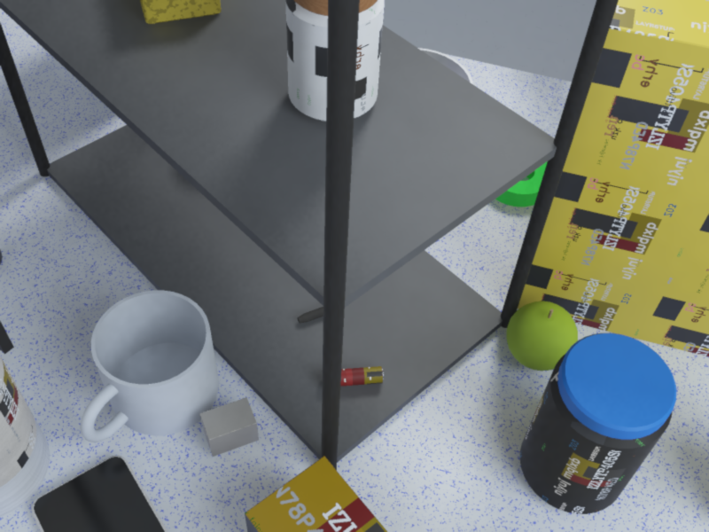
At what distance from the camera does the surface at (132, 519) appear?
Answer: ~24.1 inches
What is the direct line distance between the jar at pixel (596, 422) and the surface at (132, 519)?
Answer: ~13.6 inches
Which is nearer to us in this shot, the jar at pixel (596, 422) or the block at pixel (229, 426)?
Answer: The jar
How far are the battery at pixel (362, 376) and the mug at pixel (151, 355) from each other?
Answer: ~7.2 inches
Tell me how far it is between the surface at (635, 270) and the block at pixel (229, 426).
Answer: ~13.9 inches
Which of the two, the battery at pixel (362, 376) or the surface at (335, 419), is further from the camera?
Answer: The battery at pixel (362, 376)
